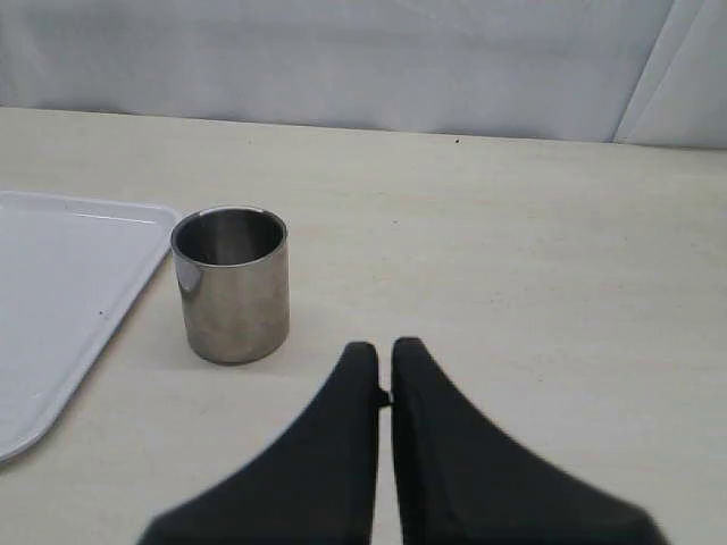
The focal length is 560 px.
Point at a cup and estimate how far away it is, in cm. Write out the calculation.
Location: (228, 249)
Edge pixels: (228, 207), (233, 363)
Size in the image = sqrt((233 - 228)^2 + (363 - 207)^2) = 156 px
Physical size: about 10.5 cm
Distance from the camera = focal length * physical size / size in the image = 560 * 10.5 / 156 = 37.7 cm
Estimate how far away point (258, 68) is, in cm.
64.1
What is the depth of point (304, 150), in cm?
63.1
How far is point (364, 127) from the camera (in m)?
0.683
